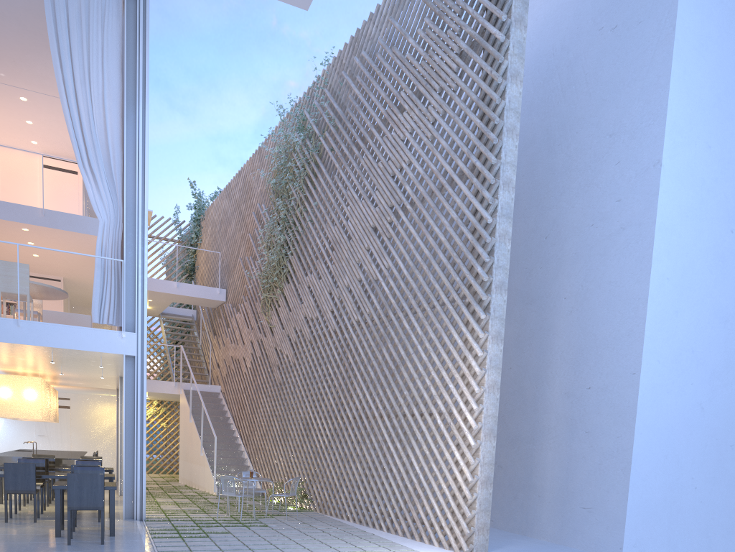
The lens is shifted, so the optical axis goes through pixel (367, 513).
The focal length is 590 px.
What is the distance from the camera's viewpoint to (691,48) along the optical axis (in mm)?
3597

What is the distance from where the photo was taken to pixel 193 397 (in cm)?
803

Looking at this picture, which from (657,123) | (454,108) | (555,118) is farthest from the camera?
(555,118)

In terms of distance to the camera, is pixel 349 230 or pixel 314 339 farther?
pixel 314 339

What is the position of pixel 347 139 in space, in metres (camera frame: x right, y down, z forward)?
(-0.18, -3.20, 5.07)

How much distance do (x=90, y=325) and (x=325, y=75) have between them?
3.16 m

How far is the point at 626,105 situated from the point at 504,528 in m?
3.08

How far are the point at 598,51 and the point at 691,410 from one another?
8.42 feet

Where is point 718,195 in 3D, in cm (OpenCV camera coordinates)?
(228, -206, 384)

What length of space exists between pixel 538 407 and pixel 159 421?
283 inches

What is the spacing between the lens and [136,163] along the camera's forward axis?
4264 mm

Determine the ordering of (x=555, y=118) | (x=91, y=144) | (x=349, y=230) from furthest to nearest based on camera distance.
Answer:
(x=349, y=230)
(x=555, y=118)
(x=91, y=144)

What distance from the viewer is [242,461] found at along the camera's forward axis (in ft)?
24.1

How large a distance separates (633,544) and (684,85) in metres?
2.84

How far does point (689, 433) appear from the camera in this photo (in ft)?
13.1

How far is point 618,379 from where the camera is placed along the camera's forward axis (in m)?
3.92

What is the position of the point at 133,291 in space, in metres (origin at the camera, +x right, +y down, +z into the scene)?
(-1.73, -1.64, 4.37)

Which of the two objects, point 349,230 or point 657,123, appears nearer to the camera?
point 657,123

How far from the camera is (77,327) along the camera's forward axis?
420 centimetres

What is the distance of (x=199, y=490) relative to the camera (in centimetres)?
729

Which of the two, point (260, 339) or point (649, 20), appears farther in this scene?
point (260, 339)

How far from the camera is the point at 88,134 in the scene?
13.7ft

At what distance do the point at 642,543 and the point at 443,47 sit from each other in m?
3.54
